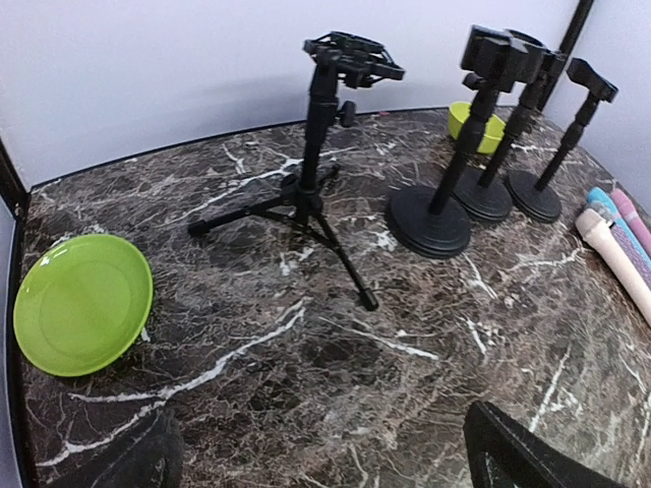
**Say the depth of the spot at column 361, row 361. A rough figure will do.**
About 11 in

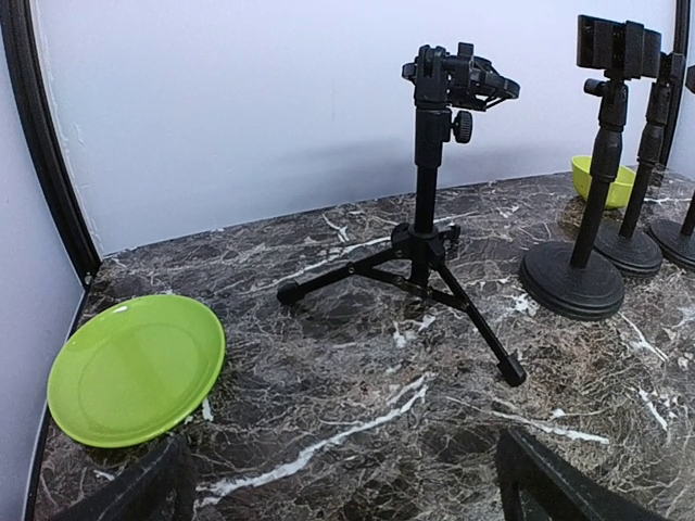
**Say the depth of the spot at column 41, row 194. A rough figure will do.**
About 13 in

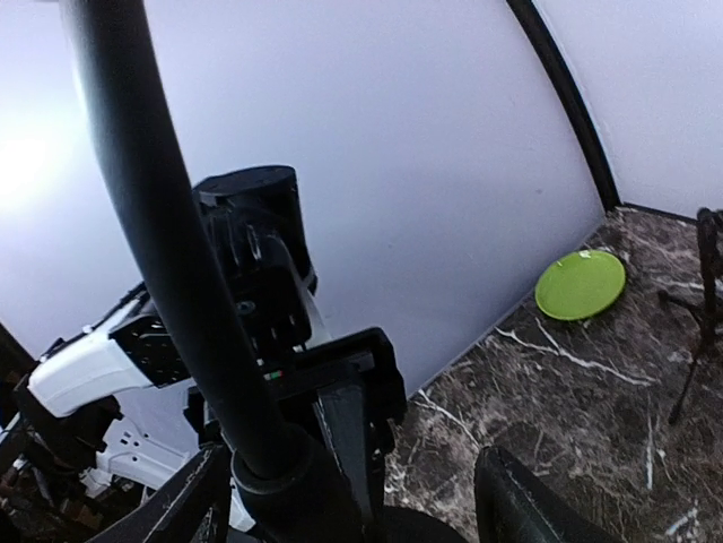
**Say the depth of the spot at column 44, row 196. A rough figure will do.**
About 17 in

